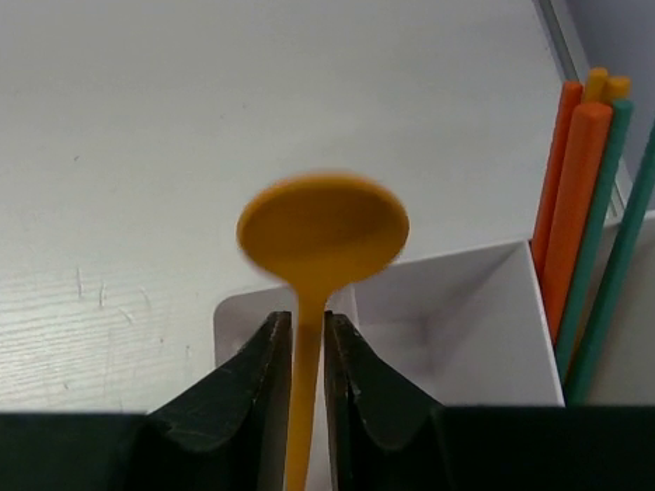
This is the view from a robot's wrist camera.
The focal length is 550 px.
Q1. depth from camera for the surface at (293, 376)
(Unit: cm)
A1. 15.3 centimetres

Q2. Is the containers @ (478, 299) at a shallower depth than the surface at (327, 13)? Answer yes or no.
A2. yes

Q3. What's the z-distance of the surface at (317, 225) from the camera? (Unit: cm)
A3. 13.8 centimetres

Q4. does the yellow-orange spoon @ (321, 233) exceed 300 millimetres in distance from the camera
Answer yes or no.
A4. no

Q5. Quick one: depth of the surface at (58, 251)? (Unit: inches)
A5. 10.2 inches

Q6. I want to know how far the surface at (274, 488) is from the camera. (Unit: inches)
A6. 4.7 inches

